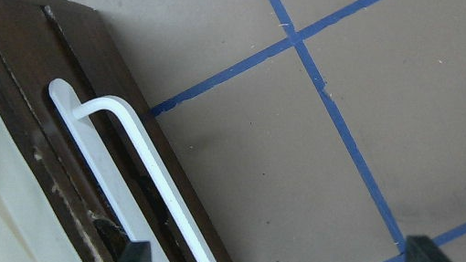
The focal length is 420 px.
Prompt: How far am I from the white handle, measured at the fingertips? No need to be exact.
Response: It measures 158 mm.

